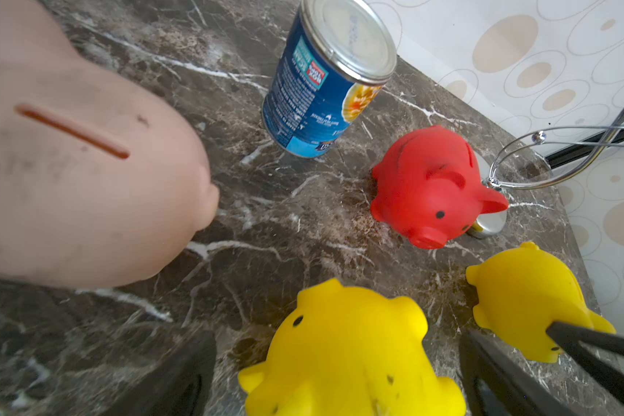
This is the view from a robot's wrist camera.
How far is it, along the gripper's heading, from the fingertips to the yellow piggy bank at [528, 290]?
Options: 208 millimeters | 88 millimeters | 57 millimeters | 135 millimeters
135 millimeters

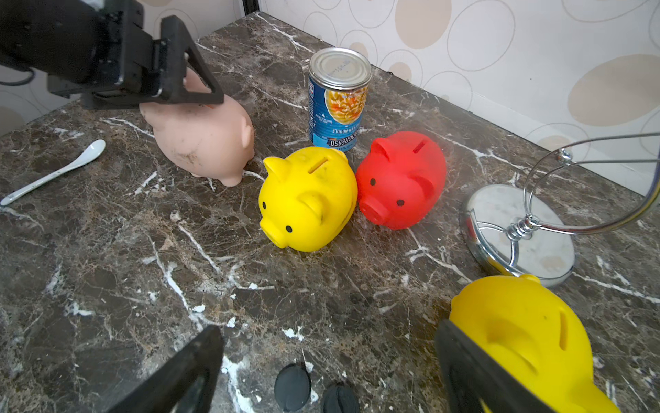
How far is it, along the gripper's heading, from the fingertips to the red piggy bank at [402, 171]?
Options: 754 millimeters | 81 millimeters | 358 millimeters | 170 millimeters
170 millimeters

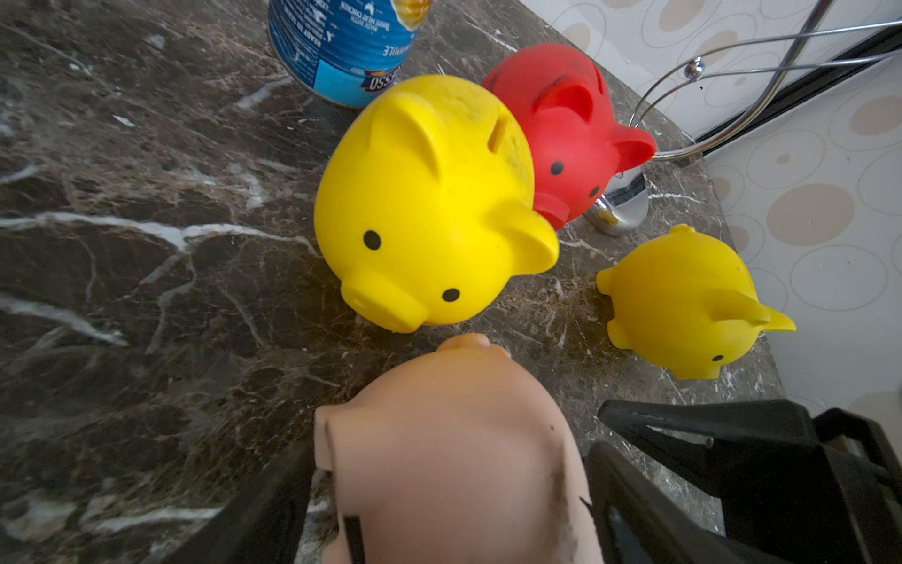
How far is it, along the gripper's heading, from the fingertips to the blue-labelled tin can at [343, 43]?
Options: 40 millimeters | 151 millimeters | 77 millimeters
151 millimeters

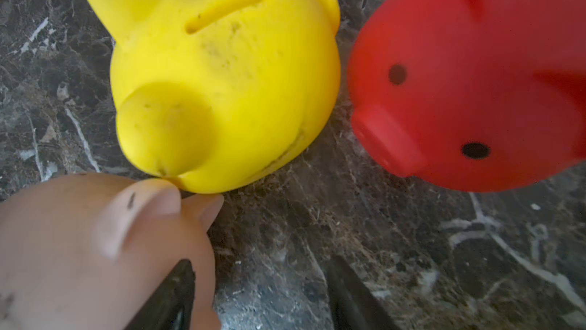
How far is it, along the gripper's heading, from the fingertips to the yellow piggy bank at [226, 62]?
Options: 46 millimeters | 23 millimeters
23 millimeters

